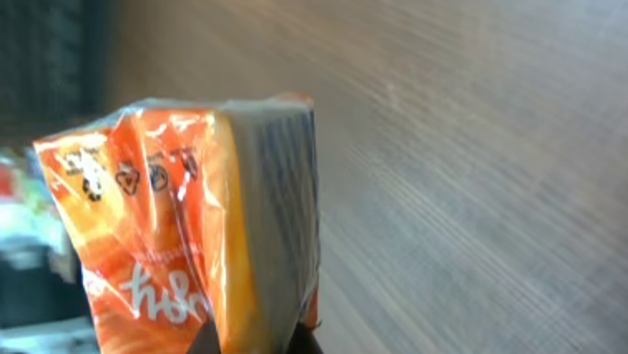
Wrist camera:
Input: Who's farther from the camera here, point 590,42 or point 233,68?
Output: Point 233,68.
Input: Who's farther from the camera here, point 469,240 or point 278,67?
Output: Point 278,67.
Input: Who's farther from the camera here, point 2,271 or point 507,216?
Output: Point 2,271.
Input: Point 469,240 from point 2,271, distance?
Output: Approx. 250.3 cm.
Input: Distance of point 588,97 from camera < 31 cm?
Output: Yep.
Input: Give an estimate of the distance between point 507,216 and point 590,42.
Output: Approx. 4.9 cm.
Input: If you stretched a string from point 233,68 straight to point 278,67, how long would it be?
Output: Approx. 5.2 cm.
